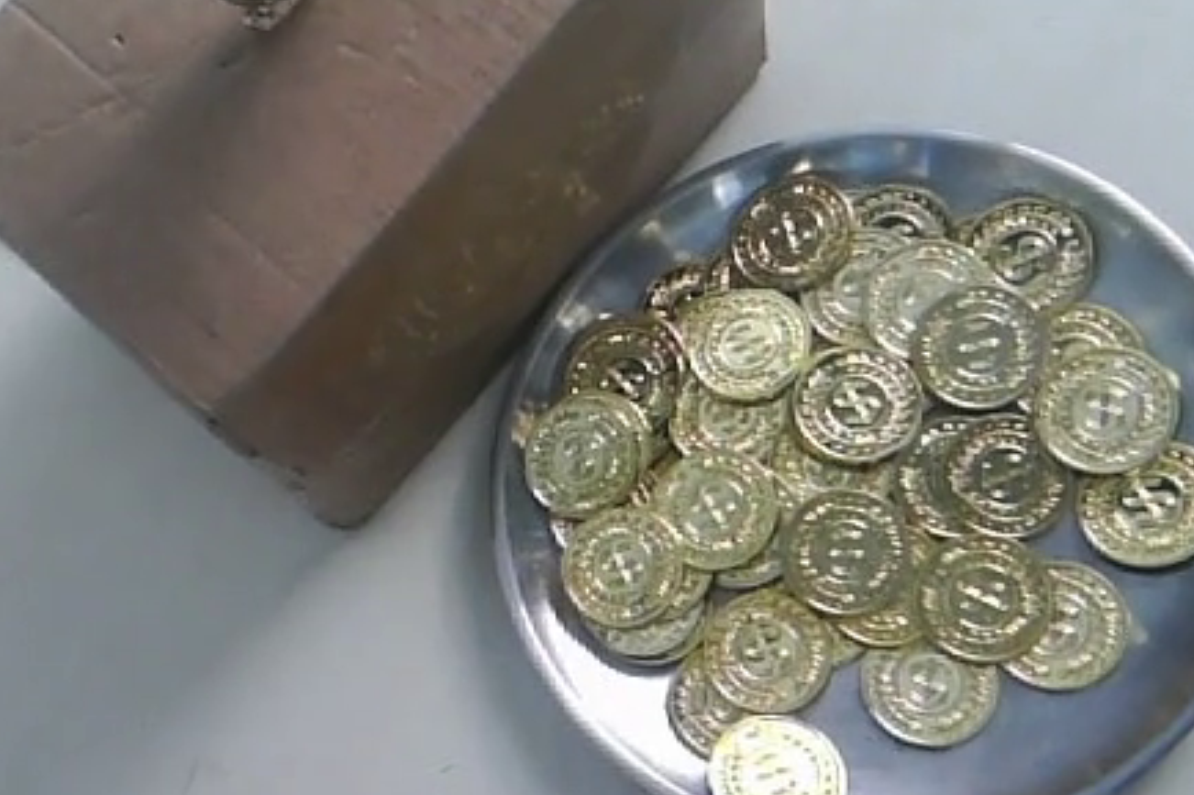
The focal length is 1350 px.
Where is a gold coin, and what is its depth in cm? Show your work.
Pixel: (1082, 647)
Edge pixels: (1054, 689), (1101, 574)
Span in pixels = sqrt((1101 - 1054)**2 + (689 - 574)**2) = 124 px
Actual span ~ 3.2 cm
Distance from the camera = focal length * actual span / span in pixels = 1350 * 3.2 / 124 = 34.8 cm
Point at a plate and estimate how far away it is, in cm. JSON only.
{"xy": [1057, 757], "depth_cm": 34.7}
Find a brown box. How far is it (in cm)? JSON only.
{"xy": [317, 215], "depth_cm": 32.3}
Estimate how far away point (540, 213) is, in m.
0.367
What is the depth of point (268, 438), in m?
0.337
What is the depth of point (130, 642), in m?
0.431
